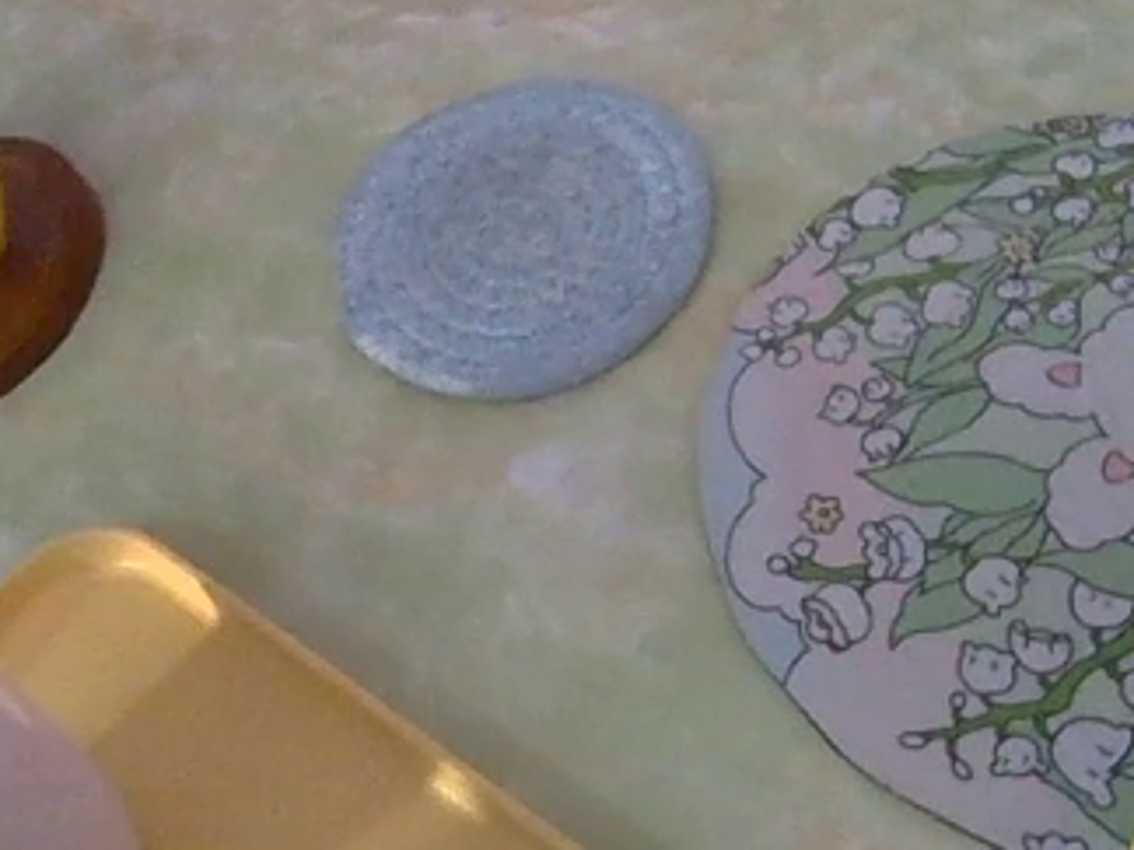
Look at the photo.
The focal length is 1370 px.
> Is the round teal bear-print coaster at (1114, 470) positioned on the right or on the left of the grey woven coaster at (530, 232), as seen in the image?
Right.
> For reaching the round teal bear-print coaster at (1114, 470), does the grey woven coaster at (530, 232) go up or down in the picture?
Down.
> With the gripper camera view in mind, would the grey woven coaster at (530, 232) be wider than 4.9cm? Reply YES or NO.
YES.
